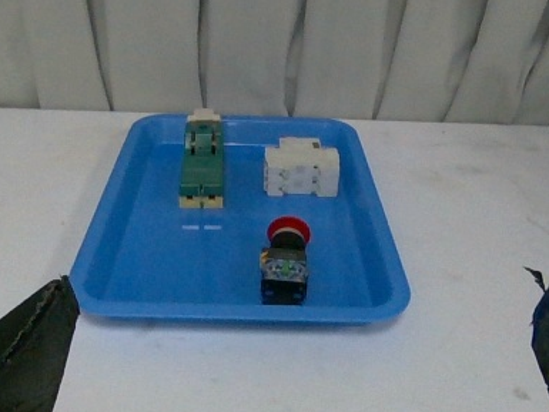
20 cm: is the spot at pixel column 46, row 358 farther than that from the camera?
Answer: no
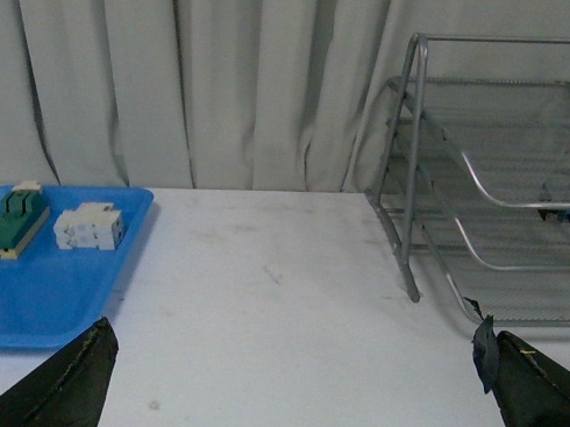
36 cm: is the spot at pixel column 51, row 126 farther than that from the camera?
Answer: yes
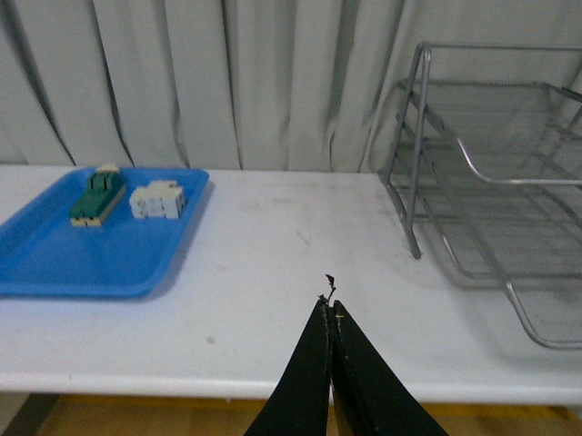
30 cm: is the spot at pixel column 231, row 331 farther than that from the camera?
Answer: yes
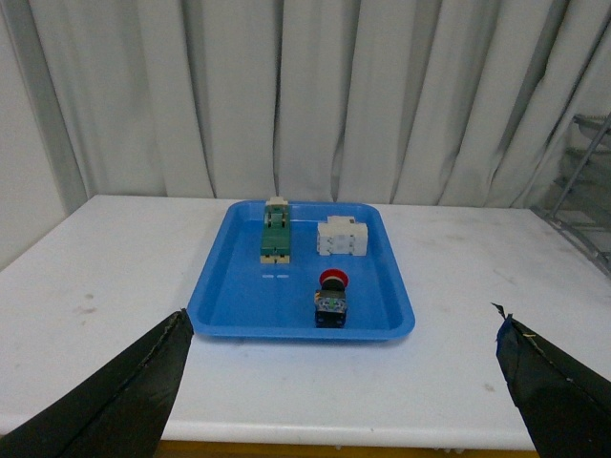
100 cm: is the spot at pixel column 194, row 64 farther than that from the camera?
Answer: no
